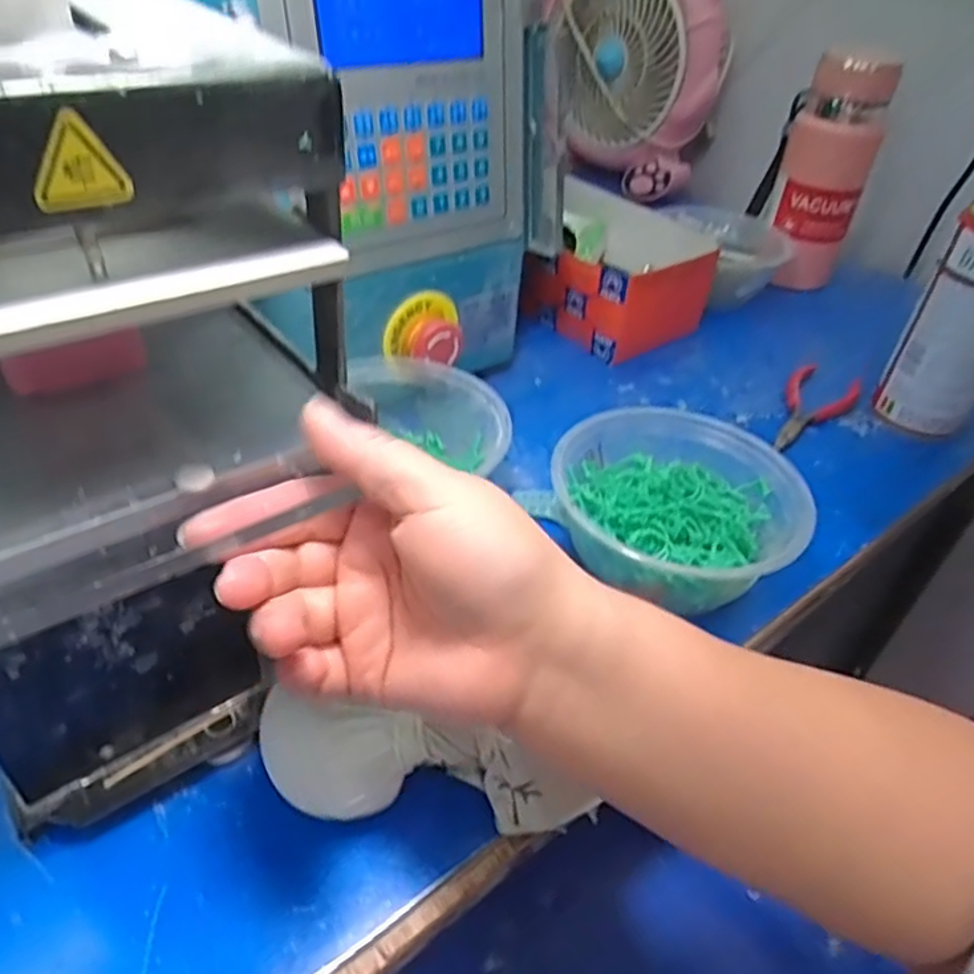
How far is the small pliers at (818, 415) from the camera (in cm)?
56.7
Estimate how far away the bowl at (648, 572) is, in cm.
41.8
